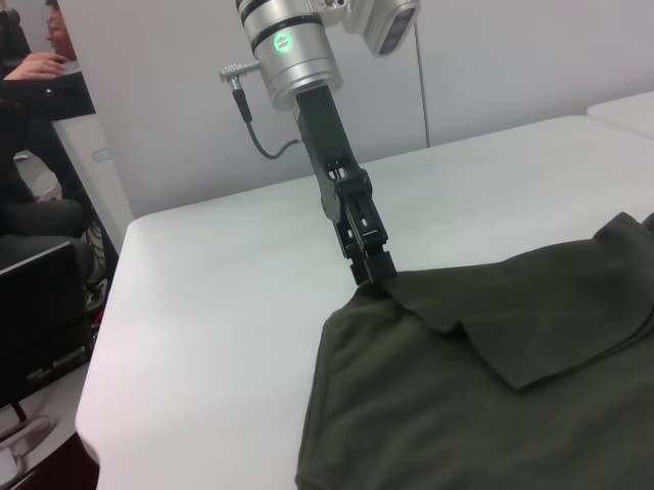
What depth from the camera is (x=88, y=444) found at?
0.390m

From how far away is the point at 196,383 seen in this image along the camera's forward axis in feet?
1.383

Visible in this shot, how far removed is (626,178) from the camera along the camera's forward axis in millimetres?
599

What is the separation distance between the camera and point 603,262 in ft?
1.443

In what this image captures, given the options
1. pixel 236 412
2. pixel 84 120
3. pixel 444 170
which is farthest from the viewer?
pixel 84 120

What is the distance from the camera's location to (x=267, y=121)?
758 mm

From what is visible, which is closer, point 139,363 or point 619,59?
point 139,363

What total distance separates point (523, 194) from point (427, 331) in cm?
24.8

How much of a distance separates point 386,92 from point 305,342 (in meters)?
0.429

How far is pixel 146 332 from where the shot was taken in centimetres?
49.9

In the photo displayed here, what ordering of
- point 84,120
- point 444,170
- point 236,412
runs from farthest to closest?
point 84,120
point 444,170
point 236,412

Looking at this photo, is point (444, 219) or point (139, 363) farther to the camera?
point (444, 219)

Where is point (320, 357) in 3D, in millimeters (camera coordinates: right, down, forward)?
(-8, 75, 413)

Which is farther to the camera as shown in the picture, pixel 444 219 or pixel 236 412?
pixel 444 219

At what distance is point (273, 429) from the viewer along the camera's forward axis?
366 mm

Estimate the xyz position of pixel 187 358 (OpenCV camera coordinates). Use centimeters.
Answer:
(-10.6, 8.2, 45.2)

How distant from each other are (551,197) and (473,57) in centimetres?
26.9

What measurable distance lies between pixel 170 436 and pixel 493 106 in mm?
606

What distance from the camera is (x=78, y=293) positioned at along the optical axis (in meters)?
0.829

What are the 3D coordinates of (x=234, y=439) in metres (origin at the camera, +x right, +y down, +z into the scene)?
(-0.058, 0.113, 0.365)

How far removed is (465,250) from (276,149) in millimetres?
335

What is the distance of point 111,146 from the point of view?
0.741m

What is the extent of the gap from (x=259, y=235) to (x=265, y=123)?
185mm
